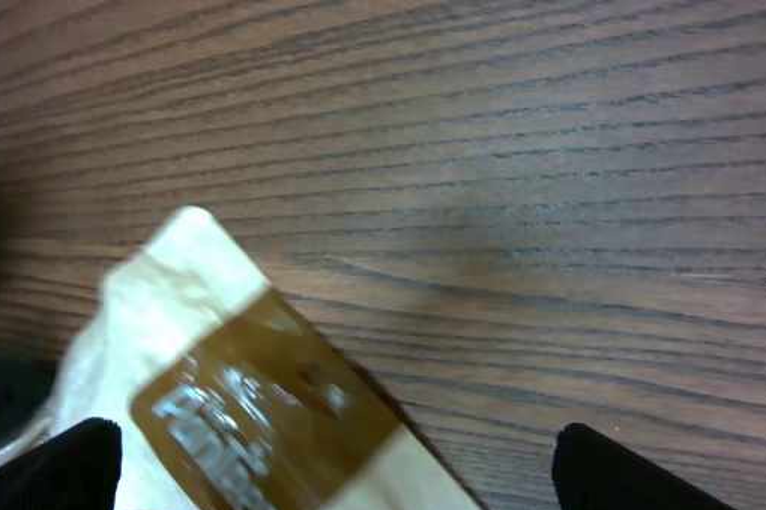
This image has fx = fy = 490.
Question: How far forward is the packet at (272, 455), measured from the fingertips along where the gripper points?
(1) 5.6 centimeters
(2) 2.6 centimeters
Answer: (1)

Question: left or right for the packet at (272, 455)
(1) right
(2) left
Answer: (2)

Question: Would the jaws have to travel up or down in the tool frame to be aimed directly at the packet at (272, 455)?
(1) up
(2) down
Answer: (2)

